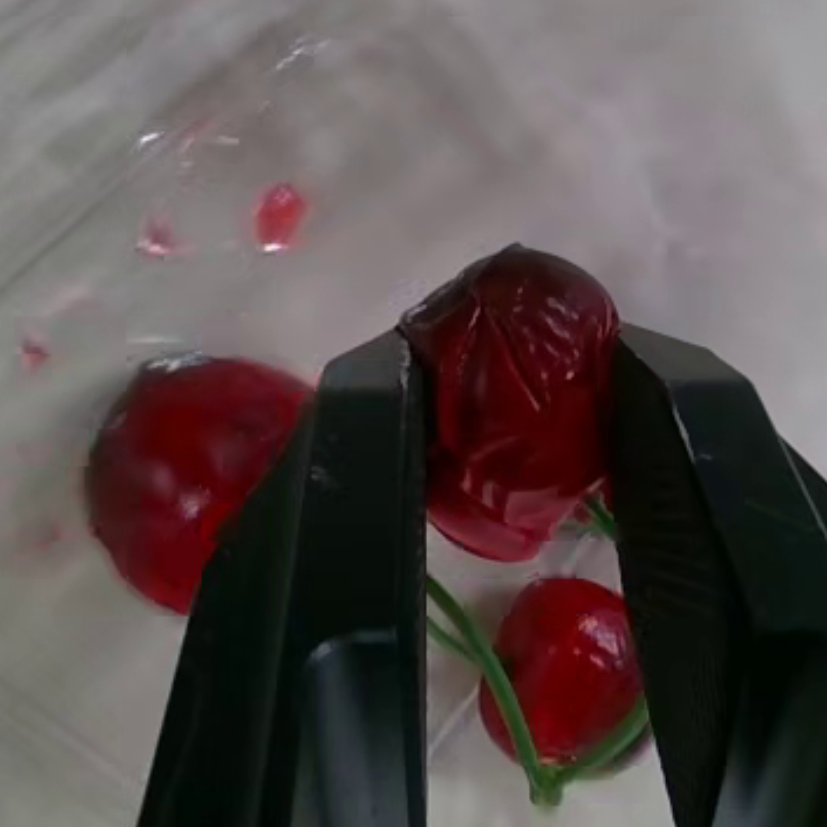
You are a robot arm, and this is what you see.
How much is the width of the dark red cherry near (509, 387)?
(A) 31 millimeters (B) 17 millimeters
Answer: B
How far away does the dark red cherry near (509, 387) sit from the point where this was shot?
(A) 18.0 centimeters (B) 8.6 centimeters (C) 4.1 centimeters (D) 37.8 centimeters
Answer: B
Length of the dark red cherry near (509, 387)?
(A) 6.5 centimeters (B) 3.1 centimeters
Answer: B
